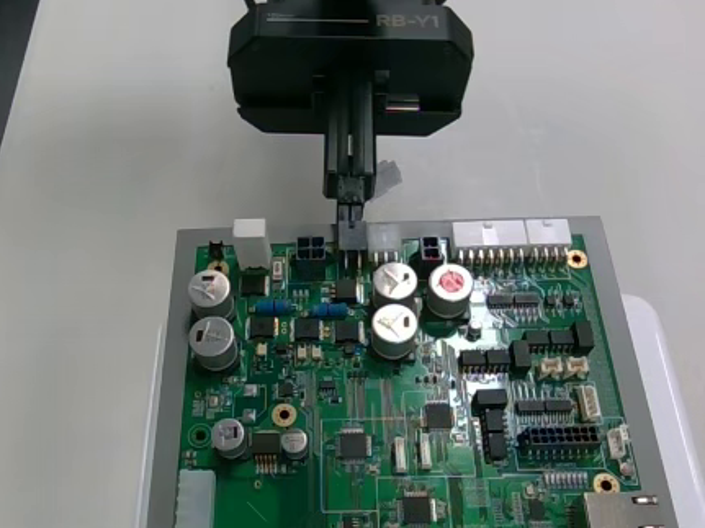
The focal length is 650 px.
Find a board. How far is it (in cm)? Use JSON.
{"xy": [516, 455], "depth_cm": 24.0}
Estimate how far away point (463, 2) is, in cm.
59.1
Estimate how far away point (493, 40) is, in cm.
56.8
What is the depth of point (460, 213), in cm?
48.6
